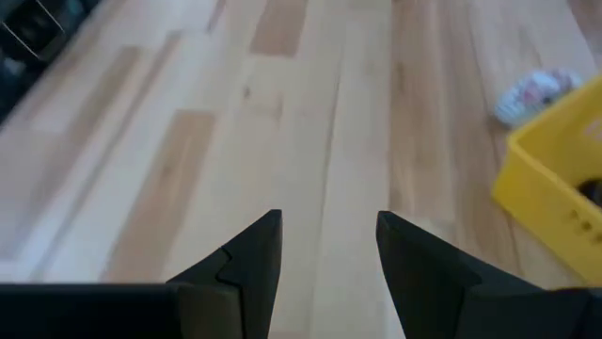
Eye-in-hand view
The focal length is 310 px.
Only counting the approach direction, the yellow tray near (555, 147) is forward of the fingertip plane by 11.5 cm.
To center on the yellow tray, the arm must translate right.
